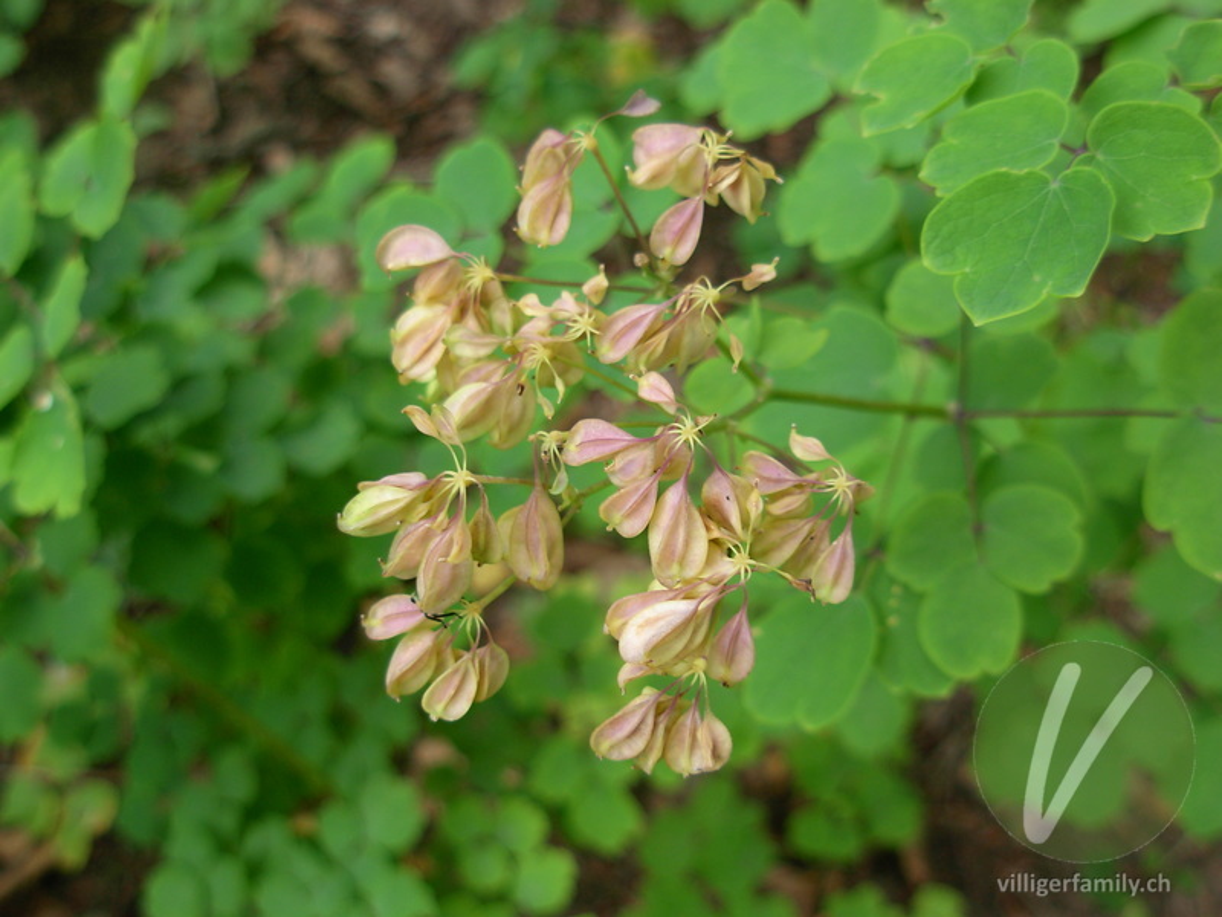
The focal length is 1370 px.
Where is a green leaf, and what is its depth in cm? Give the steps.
Location: (1019, 239)
Opposite edges: (926, 265), (1111, 210)
Span in the image = √((1111 - 926)² + (265 - 210)²) = 193 px
Actual span ≈ 2.5 cm
Depth = focal length × actual span / span in the image = 1370 × 2.5 / 193 = 17.7 cm
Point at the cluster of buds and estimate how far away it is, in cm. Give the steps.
Location: (646, 474)
Opposite edges: (578, 135), (614, 758)
Span in the image = √((614 - 578)² + (758 - 135)²) = 624 px
Actual span ≈ 7.8 cm
Depth = focal length × actual span / span in the image = 1370 × 7.8 / 624 = 17.1 cm
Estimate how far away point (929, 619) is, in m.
0.20
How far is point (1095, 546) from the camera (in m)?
0.26
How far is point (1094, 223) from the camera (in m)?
0.17
